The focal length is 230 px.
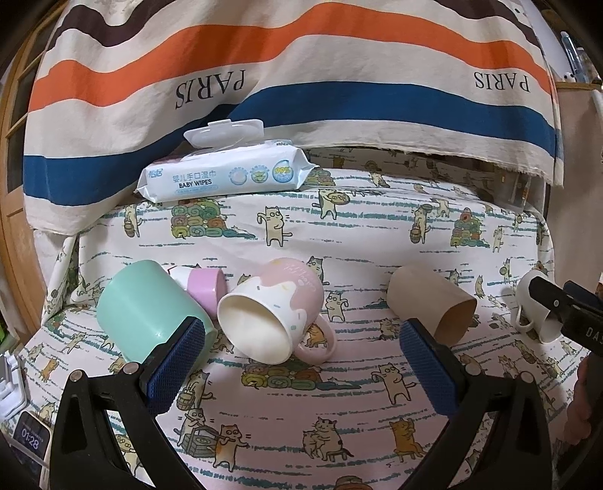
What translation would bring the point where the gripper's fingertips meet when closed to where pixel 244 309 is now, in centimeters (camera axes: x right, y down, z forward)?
(-5.4, 2.0, 8.3)

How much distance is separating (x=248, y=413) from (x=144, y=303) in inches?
4.92

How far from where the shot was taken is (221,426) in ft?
0.456

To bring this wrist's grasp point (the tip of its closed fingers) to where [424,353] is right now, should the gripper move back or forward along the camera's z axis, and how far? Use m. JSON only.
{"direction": "back", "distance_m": 0.052}

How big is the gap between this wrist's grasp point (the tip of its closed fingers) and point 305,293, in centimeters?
8.6

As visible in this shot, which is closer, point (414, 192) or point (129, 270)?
point (129, 270)

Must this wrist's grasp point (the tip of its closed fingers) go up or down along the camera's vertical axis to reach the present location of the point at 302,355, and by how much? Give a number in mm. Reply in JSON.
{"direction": "down", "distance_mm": 62}

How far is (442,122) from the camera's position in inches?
10.76

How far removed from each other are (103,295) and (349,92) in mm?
387

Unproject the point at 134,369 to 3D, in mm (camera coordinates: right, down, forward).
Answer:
(-62, 44, 62)

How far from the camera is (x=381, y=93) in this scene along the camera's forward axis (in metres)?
0.269

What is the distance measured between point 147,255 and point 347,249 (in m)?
0.273

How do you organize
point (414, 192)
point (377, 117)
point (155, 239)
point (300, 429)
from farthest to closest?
1. point (414, 192)
2. point (377, 117)
3. point (155, 239)
4. point (300, 429)

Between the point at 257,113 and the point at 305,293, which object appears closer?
the point at 305,293

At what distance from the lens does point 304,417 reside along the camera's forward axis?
154mm

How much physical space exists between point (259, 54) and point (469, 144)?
0.374 m

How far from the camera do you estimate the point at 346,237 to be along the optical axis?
0.931 feet

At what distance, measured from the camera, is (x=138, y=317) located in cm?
15.0

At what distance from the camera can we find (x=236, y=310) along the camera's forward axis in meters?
0.213

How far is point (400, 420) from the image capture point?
142 millimetres

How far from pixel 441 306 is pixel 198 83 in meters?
0.377

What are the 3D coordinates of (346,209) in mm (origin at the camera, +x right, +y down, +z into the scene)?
(56, -52, 274)

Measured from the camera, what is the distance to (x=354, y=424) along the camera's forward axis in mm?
144

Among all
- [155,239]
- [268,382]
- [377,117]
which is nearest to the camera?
[268,382]

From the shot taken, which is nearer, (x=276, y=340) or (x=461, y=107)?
(x=276, y=340)

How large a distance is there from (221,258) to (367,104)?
0.304 meters

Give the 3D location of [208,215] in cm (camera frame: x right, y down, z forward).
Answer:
(-11.1, -4.5, 26.5)
